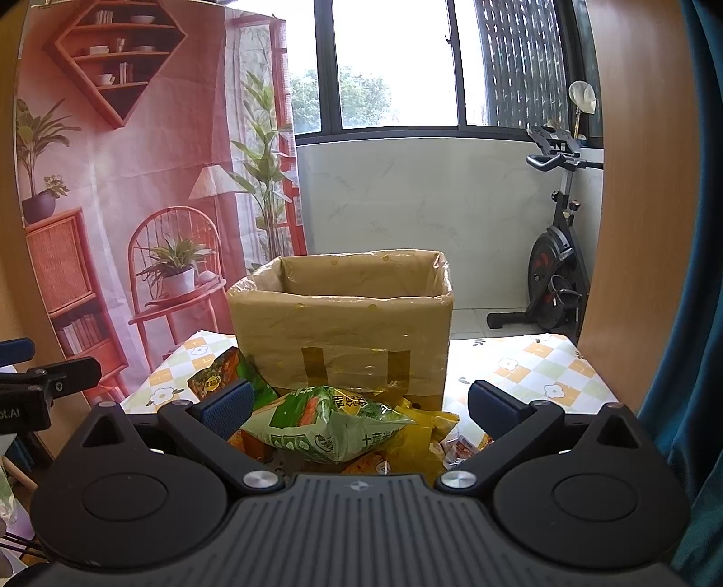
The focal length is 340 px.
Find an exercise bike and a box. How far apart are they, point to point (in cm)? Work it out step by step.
Exercise bike: pixel (558, 282), depth ≈ 104.2 cm
Box: pixel (355, 320), depth ≈ 39.3 cm
Gap across the image ≈ 71.5 cm
Depth gap = 104.2 - 39.3 = 64.9 cm
Distance = sqrt(gap across the image^2 + depth gap^2) = sqrt(71.5^2 + 64.9^2) = 96.6 cm
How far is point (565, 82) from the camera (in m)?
1.413
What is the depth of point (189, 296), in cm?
116.5
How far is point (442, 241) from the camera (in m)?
1.767
